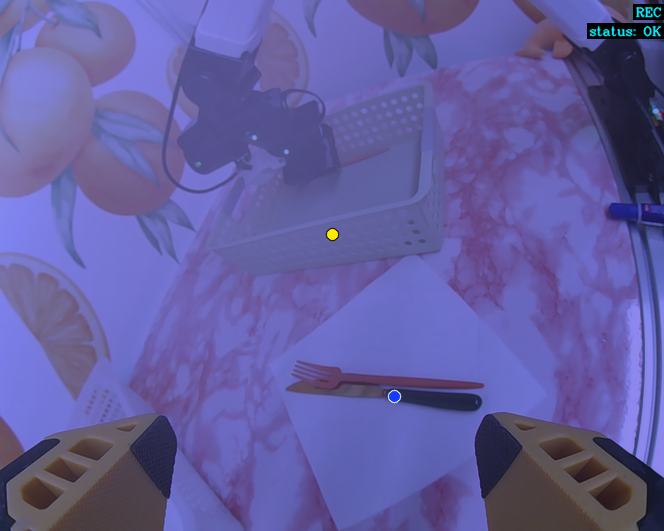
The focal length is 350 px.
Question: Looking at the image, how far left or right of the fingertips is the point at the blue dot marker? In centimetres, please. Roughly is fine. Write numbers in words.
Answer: Seven centimetres to the right.

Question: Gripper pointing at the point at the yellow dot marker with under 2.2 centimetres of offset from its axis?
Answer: Nope.

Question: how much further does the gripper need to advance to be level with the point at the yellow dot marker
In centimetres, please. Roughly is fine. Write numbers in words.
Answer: Twenty-six centimetres.

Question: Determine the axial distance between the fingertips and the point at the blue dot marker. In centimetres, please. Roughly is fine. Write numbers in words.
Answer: Thirteen centimetres.

